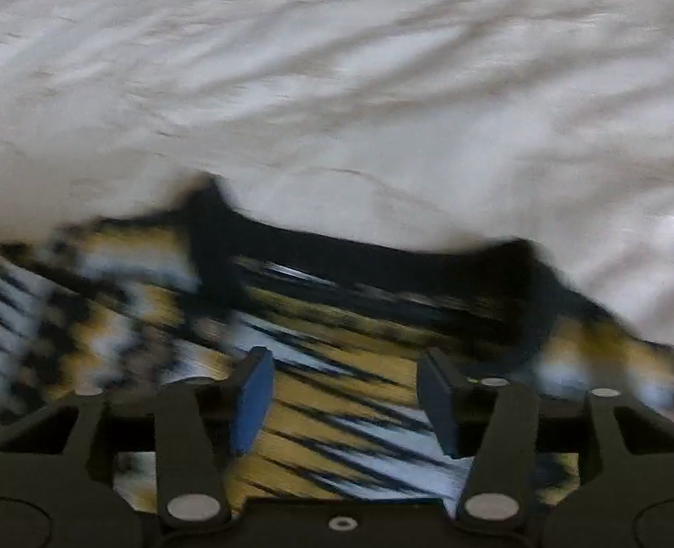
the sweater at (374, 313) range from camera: 9 inches
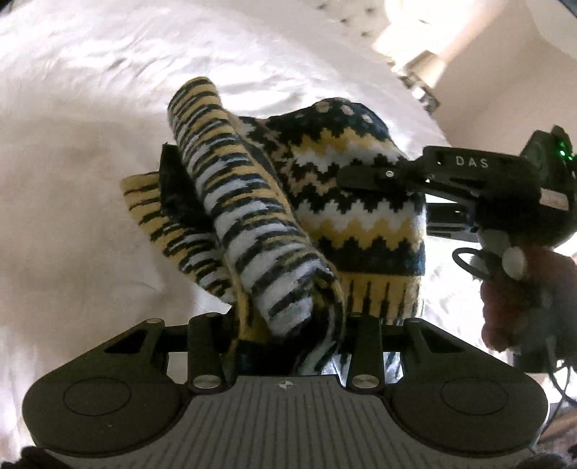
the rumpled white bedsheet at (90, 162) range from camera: 8 inches
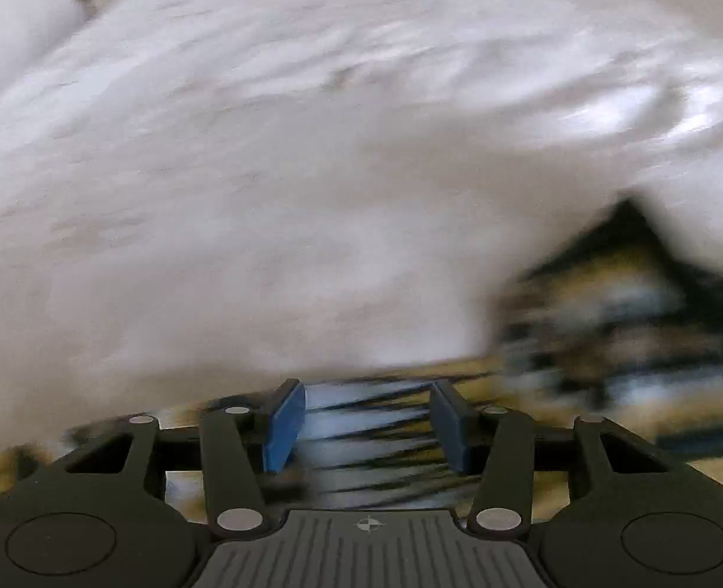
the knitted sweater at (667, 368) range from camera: 7 inches
